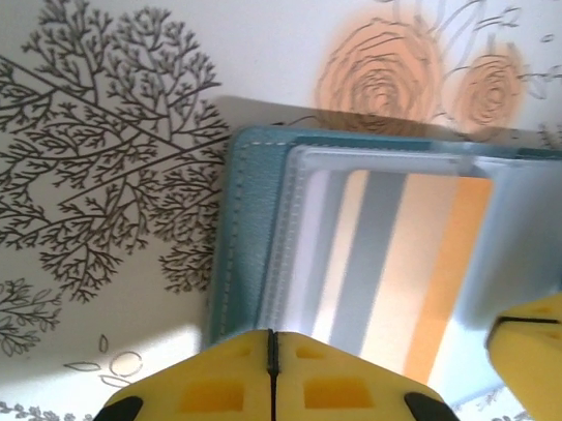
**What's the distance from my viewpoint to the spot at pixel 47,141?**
~7.2 centimetres

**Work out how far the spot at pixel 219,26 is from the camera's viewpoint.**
~7.9 centimetres

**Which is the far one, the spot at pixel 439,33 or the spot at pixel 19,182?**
the spot at pixel 439,33

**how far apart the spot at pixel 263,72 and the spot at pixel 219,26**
~1.3 centimetres

